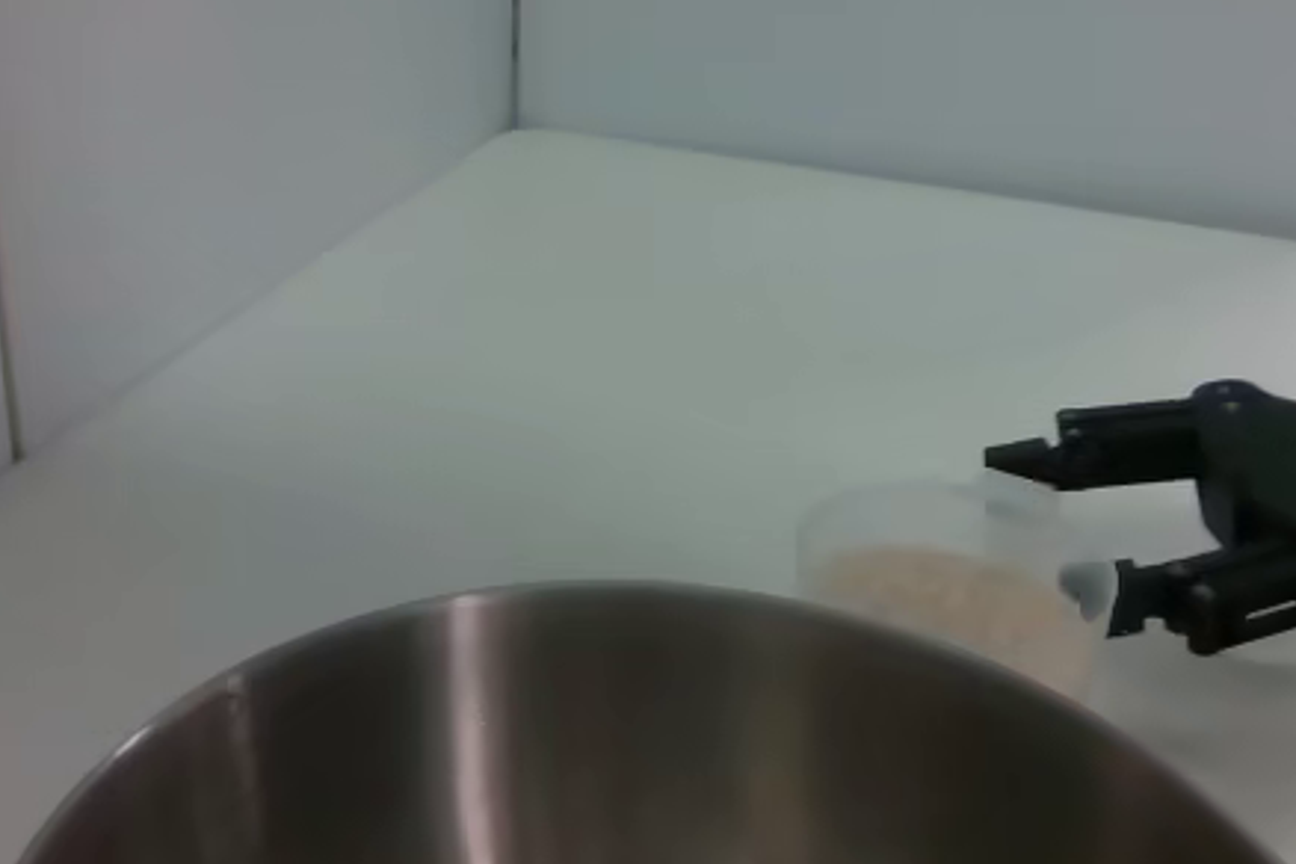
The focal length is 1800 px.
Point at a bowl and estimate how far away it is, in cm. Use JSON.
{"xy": [705, 824], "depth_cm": 38.6}
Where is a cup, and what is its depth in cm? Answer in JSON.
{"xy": [954, 587], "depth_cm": 44.0}
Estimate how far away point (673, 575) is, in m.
0.55
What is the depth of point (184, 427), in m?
0.64
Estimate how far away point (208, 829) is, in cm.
34.4
